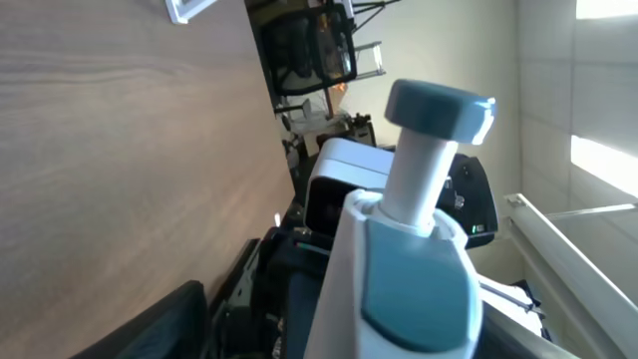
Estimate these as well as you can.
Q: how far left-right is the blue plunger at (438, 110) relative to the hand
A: I'd say 20 millimeters to the right.
